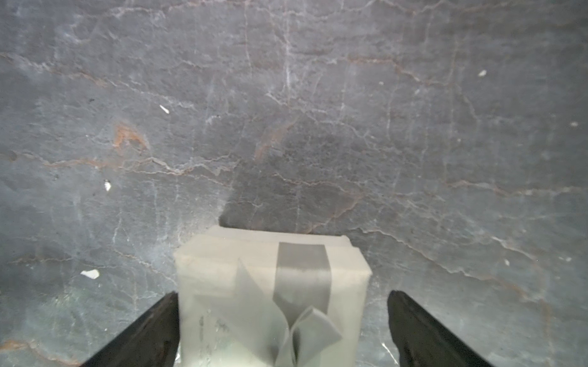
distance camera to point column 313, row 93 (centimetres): 10.1
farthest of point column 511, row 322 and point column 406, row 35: point column 511, row 322
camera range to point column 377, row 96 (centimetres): 10.1
